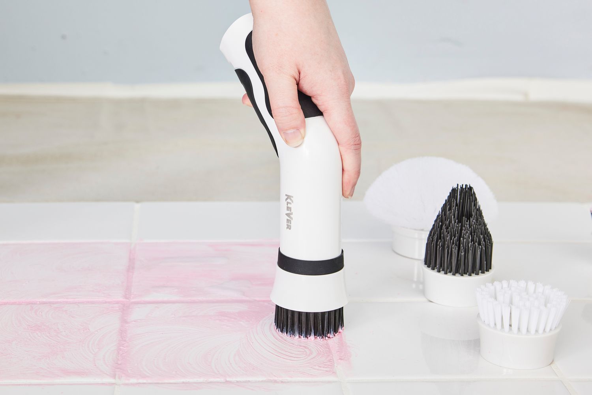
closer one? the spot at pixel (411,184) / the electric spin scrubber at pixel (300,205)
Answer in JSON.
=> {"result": "electric spin scrubber at pixel (300,205)"}
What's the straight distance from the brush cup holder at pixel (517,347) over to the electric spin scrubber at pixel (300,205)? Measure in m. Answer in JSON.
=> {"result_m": 0.197}
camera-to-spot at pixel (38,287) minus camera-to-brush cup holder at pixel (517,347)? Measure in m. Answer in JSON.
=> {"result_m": 0.144}
